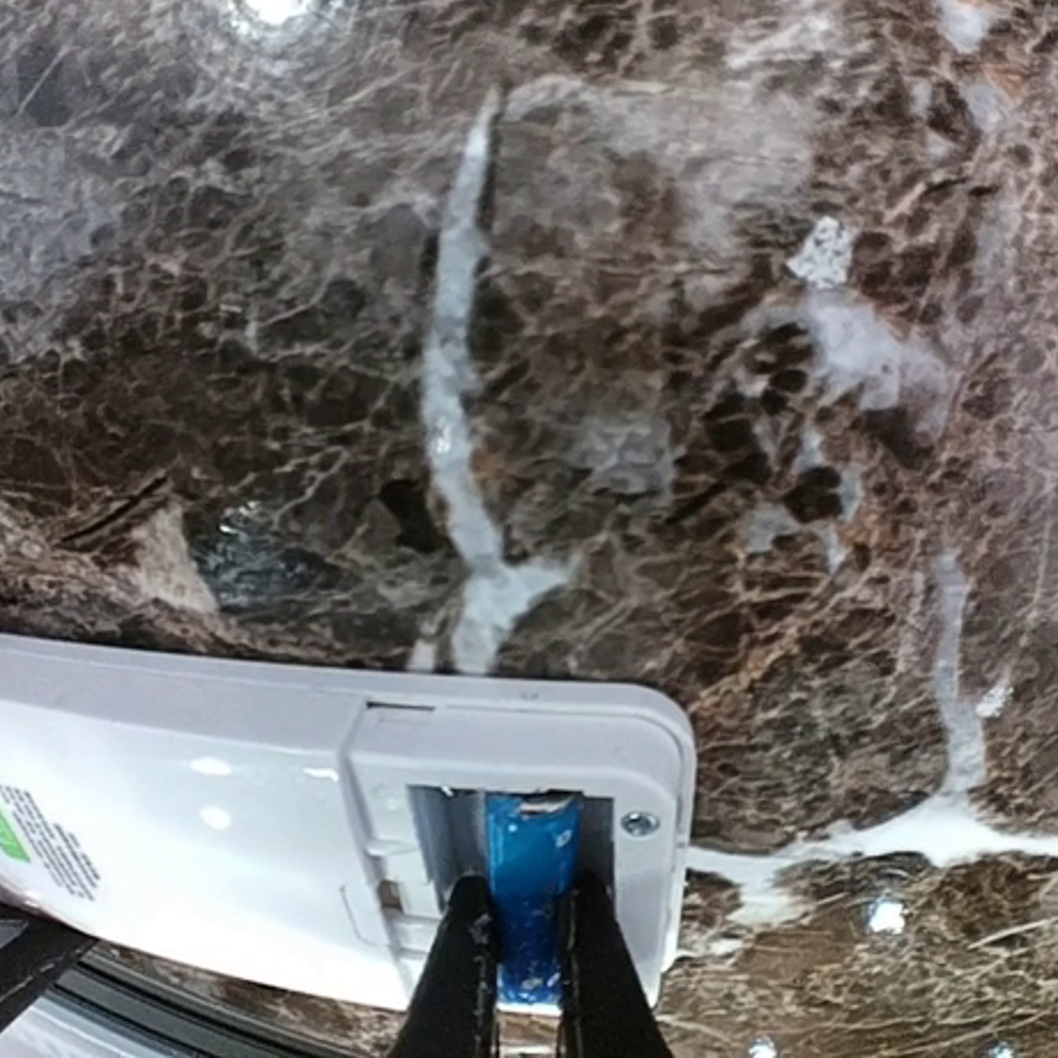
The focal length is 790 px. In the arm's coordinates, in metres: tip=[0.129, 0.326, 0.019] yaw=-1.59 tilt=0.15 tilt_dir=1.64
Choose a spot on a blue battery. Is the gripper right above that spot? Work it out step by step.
Blue battery: pixel (532, 833)
Going straight down, the gripper lands at: (526, 907)
Error right in the picture ≈ 0.002 m
Error up in the picture ≈ 0.023 m
Picture right, in the arm's axes = (cos(yaw), sin(yaw)) = (cos(-1.59), sin(-1.59)) = (-0.019, -1.000)
Picture up, in the arm's axes = (-sin(yaw), cos(yaw)) = (1.000, -0.019)
Move = error right × picture right + error up × picture up = 0.002 × (-0.019, -1.000) + 0.023 × (1.000, -0.019) = (0.023, -0.002) m
Target = tip + move = (0.129, 0.326) + (0.023, -0.002) = (0.152, 0.324) m
Distance to move = √(0.023² + (-0.002)²) = 0.023 m
Lined up (within 0.02 m)? 0.023 ≥ 0.02, so no
